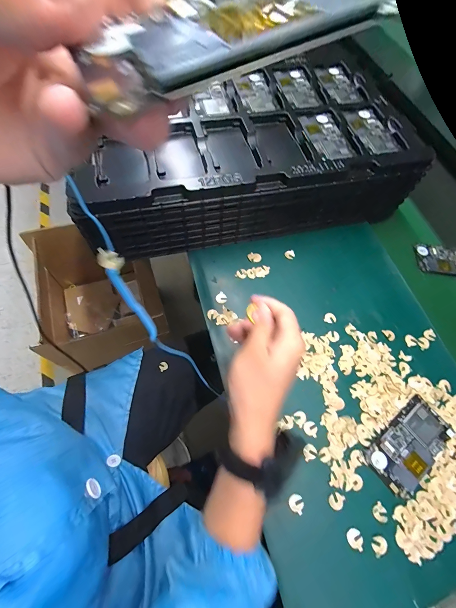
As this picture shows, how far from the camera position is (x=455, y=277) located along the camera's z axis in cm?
52.0

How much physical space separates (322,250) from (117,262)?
37.1cm

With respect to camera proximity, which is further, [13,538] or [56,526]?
[56,526]

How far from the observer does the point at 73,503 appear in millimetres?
242

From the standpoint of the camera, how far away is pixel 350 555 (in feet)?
1.07

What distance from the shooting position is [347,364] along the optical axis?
0.42 metres

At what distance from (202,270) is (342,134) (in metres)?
0.34

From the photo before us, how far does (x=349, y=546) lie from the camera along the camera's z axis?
12.88 inches

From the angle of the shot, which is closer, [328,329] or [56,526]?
[56,526]

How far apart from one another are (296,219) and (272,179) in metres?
0.10

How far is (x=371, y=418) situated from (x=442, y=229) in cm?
52.0

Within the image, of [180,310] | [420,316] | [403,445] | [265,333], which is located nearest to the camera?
[265,333]

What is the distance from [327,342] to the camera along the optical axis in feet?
1.43

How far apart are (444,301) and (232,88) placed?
554 millimetres

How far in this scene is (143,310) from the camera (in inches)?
15.40

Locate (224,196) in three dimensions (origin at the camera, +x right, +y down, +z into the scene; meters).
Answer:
(-0.006, -0.158, 0.410)

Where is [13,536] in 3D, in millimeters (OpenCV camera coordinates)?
(-147, 160, 192)

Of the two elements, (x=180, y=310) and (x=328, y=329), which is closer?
(x=328, y=329)

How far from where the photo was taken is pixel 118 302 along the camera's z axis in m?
1.05

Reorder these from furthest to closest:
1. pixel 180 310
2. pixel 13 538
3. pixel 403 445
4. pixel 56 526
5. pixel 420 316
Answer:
pixel 180 310
pixel 420 316
pixel 403 445
pixel 56 526
pixel 13 538

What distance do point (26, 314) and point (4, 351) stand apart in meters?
0.16

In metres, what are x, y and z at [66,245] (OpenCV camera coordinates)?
(-0.521, -0.190, 0.902)

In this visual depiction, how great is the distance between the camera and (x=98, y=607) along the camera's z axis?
0.27 meters
